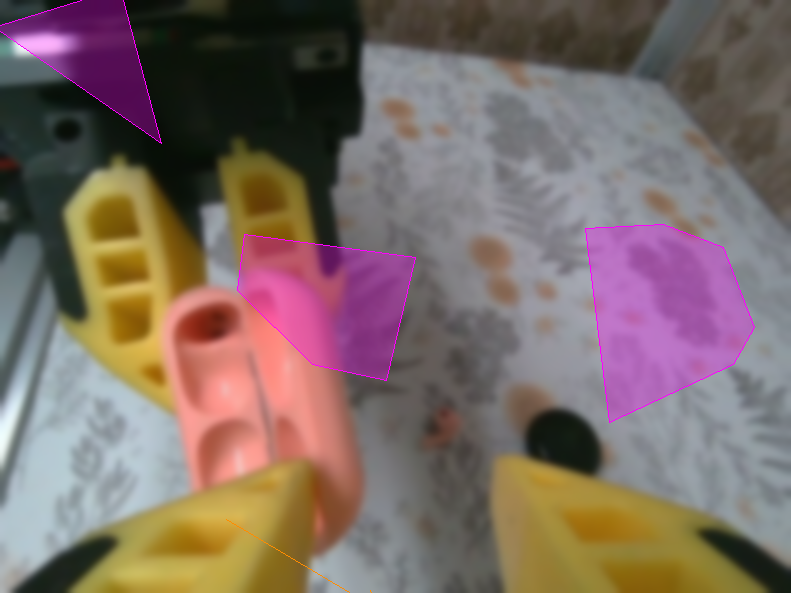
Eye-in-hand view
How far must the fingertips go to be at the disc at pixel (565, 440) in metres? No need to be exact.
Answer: 0.24
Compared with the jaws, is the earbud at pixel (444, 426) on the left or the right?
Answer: right
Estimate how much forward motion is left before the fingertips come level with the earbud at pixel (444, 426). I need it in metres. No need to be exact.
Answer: 0.17
